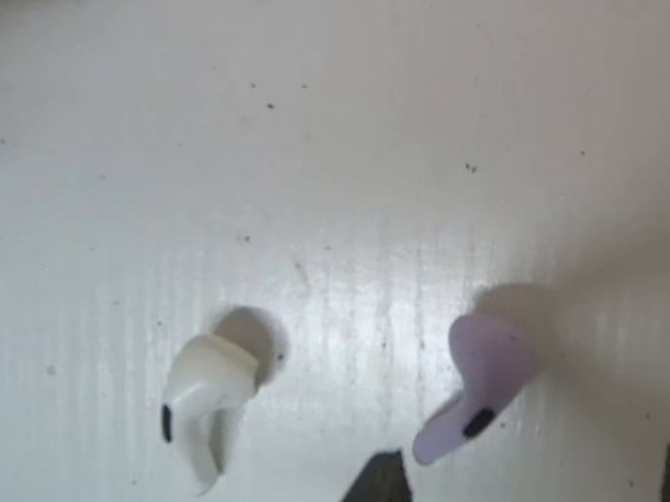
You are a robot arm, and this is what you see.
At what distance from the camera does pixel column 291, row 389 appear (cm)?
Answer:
Maybe 15.0 cm.
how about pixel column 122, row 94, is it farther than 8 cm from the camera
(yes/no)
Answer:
yes
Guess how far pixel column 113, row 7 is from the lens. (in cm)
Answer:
That's 14.9 cm.
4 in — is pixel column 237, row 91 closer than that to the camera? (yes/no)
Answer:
no
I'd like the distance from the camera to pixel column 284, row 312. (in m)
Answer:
Approximately 0.147 m.
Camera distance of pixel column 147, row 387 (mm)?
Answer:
About 163 mm.
